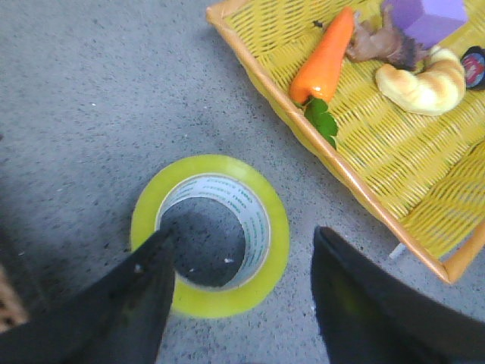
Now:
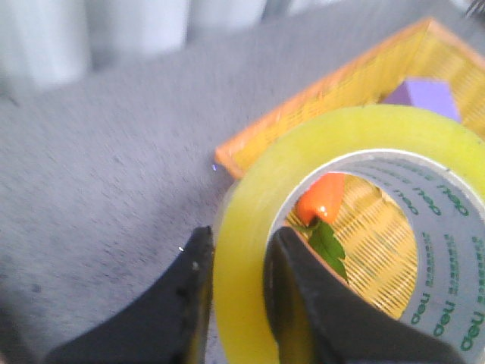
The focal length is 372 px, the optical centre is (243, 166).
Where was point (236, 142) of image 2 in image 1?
[230, 4]
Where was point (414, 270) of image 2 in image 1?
[407, 165]
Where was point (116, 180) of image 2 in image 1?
[94, 43]
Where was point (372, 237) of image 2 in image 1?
[365, 129]
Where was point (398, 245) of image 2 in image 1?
[392, 140]
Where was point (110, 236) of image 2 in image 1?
[87, 98]
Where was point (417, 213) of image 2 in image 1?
moved
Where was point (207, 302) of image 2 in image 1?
on the gripper
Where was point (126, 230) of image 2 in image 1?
[105, 95]
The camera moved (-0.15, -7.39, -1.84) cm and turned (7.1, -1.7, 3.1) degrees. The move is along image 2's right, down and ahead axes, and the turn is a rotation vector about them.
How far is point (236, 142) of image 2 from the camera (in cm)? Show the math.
Match in image 1: (230, 4)
Lens distortion: small
With the camera's turn undone = (230, 4) rotated by (-7.1, 1.7, -3.1) degrees = (234, 57)
Disparity in y = 57 - 142 = -85 px
Pixels from centre = 57 - 166 = -109 px
Depth = (focal length * move down - pixels from centre * move ahead) / disparity = (372 * (-7.39) - (-109) * (-1.84)) / (-85) = (-2749.08 - 200.56) / (-85) = -2949.64 / (-85) = 34.7 cm
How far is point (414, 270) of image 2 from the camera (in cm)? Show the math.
Match in image 1: (407, 165)
Lens distortion: small
With the camera's turn undone = (407, 165) rotated by (-7.1, 1.7, -3.1) degrees = (422, 202)
Disparity in y = 202 - 270 = -68 px
Pixels from centre = 202 - 166 = 36 px
Depth = (focal length * move down - pixels from centre * move ahead) / disparity = (372 * (-7.39) - 36 * (-1.84)) / (-68) = (-2749.08 - (-66.24)) / (-68) = -2682.84 / (-68) = 39.5 cm
